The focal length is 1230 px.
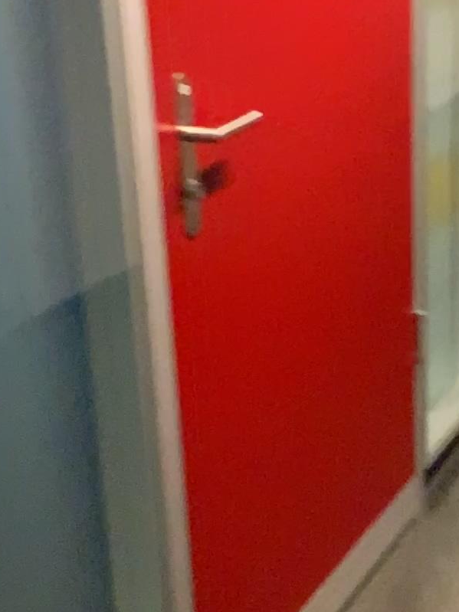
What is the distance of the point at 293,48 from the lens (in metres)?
1.99

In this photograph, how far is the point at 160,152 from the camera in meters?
1.67

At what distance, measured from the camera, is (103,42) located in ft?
5.15

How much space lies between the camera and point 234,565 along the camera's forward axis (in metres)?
2.05

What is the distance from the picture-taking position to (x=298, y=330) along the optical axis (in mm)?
2140

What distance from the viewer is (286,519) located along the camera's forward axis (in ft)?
7.25

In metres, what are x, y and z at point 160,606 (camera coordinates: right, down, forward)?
(-0.10, 0.45, 1.86)

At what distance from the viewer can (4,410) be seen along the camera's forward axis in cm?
161

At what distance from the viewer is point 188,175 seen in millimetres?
1754

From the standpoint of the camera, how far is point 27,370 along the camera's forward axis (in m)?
1.64
